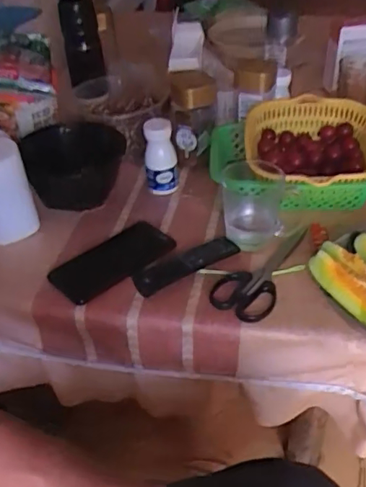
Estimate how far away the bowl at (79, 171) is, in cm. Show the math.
Opposite edges: (19, 149), (126, 149)
Real size across the line of sight: about 16.4 cm
Apparent size = 126 - 19 = 107 px
Focal length: about 530 px
Depth = focal length * real size / apparent size = 530 * 16.4 / 107 = 81.2 cm
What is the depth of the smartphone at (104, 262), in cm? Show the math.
Opposite edges: (60, 292), (160, 230)
Real size across the line of sight: about 15.7 cm
Apparent size = sqrt((160 - 60)^2 + (292 - 230)^2) = 118 px
Depth = focal length * real size / apparent size = 530 * 15.7 / 118 = 70.5 cm
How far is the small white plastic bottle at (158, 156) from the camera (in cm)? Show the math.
Opposite edges: (156, 117), (164, 195)
Real size across the line of sight: about 11.9 cm
Apparent size = sqrt((164 - 156)^2 + (195 - 117)^2) = 78 px
Depth = focal length * real size / apparent size = 530 * 11.9 / 78 = 80.9 cm
